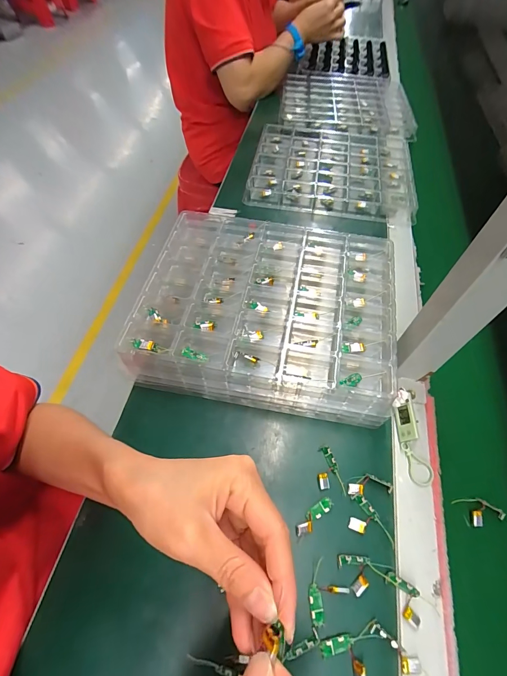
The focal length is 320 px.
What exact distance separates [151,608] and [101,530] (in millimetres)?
80

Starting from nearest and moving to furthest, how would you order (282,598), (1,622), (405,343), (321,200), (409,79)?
(282,598) → (1,622) → (405,343) → (321,200) → (409,79)

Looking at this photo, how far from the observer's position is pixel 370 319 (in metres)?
0.39

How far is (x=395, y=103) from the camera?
0.73m

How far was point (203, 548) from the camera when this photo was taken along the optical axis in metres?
0.17

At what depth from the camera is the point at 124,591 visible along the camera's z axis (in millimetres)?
285

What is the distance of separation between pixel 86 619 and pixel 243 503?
21.6 cm

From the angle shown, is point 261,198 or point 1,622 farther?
point 261,198

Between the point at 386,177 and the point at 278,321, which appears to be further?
the point at 386,177

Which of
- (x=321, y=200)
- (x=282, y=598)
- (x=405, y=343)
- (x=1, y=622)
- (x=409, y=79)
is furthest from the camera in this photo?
(x=409, y=79)

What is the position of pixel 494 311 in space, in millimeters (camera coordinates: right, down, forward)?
(210, -22, 271)

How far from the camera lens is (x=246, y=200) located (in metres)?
0.58

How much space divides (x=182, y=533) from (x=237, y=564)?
33mm

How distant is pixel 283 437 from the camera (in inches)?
13.80

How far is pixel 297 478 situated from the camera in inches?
12.81

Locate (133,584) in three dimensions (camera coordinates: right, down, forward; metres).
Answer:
(-0.106, 0.220, 0.288)

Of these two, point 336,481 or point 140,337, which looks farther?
point 140,337

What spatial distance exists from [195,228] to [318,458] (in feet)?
1.16

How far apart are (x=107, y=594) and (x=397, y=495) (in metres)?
0.28

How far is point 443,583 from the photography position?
27.8 cm

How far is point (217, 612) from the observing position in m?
0.27

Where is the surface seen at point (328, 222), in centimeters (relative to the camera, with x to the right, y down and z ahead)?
(13.0, -19.8, 55.9)

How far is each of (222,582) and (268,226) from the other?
400 mm
